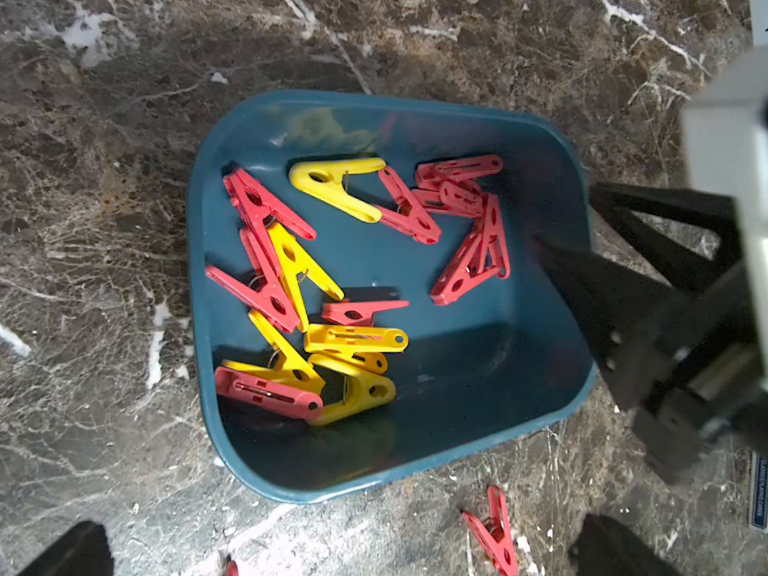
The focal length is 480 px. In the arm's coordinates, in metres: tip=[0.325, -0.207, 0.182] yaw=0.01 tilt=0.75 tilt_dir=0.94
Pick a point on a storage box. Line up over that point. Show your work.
Storage box: pixel (480, 370)
Going straight down, the gripper lands at: (210, 438)
Gap right in the image ≈ 0.195 m
Gap up in the image ≈ 0.010 m
Image right, in the arm's axes = (cos(yaw), sin(yaw)) = (cos(0.01), sin(0.01)) = (1.000, 0.010)
Image up, in the arm's axes = (-sin(yaw), cos(yaw)) = (-0.010, 1.000)
Move = gap right * image right + gap up * image up = 0.195 * (1.000, 0.010) + 0.010 * (-0.010, 1.000) = (0.195, 0.012) m
New position = tip + move = (0.325, -0.207) + (0.195, 0.012) = (0.520, -0.195) m
Distance to move = sqrt(0.195^2 + 0.012^2) = 0.195 m
Lined up before the move (within 0.02 m)? 0.195 >= 0.02, so no
